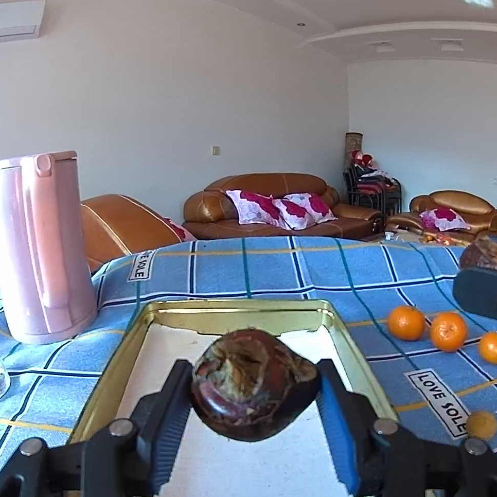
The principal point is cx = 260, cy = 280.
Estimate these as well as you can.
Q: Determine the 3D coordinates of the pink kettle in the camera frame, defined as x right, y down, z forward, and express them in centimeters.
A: (-20.9, -3.7, 25.4)
